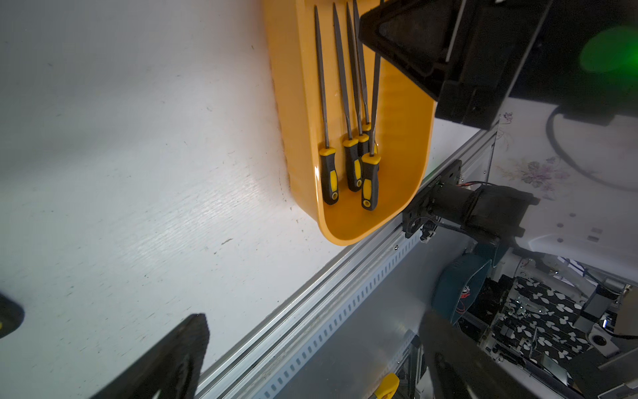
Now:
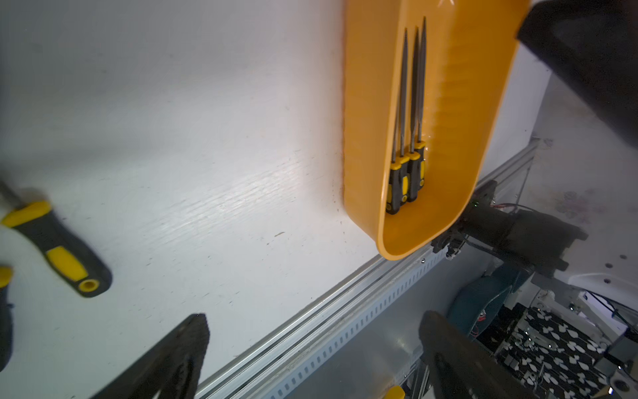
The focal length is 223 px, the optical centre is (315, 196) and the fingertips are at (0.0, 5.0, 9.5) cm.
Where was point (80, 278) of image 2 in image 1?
out of view
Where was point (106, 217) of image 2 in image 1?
[4, 250]
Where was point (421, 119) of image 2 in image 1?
[366, 100]
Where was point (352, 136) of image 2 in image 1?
[287, 134]
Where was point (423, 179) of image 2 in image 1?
[377, 162]
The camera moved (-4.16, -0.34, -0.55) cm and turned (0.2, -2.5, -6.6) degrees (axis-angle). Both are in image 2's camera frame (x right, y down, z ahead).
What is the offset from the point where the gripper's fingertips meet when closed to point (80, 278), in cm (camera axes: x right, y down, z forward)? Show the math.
In image 1: out of view, so can't triangulate
Depth by eye ≈ 12.9 cm
Right of the camera ≈ -13.6 cm
Down from the camera ≈ 4.5 cm
From the fingertips = (right, down, depth) - fingertips = (-13.6, 4.5, 12.9) - (0.0, 5.0, 9.5) = (-13.6, -0.5, 3.4) cm
Between the fingers? no
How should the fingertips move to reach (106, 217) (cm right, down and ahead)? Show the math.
In image 1: (4, 250)
Lens distortion: small
Corrected for the turn = (4, 250) rotated by (-0.2, 2.5, 6.6) degrees = (27, 214)
Parallax in x = 27 - 106 = -79 px
Pixels from centre = 27 - 315 = -288 px
Depth = (focal length * move right - pixels from centre * move ahead) / parallax = (223 * (-4.16) - (-288) * (-0.55)) / (-79) = (-927.68 - 158.4) / (-79) = -1086.08 / (-79) = 13.7 cm
Right of the camera = (x - centre x) * depth / focal length = (106 - 315) * 13.7 / 223 = -12.8 cm
Down from the camera = (y - centre y) * depth / focal length = (217 - 196) * 13.7 / 223 = 1.3 cm
From the fingertips = (right, down, depth) - fingertips = (-12.8, 1.3, 13.7) - (0.0, 5.0, 9.5) = (-12.8, -3.7, 4.2) cm
Between the fingers? no
